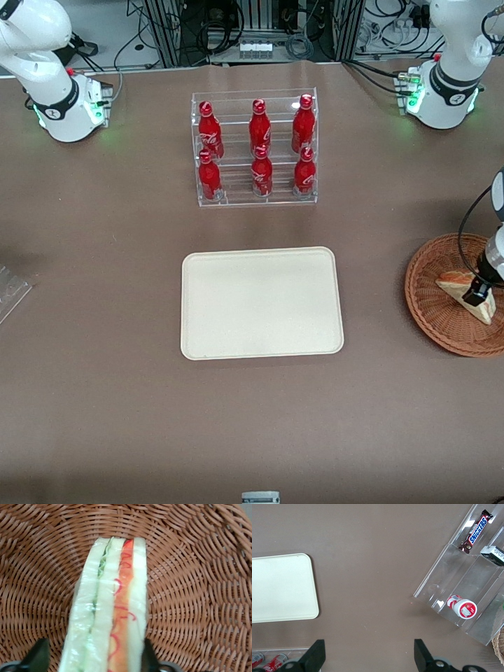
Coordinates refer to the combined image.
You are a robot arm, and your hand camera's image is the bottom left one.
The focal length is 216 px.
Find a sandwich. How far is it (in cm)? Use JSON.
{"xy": [94, 657], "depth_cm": 12.2}
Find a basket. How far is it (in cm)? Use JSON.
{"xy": [15, 553], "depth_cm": 21.9}
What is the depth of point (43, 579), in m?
0.222
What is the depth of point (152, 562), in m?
0.219
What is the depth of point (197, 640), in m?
0.224
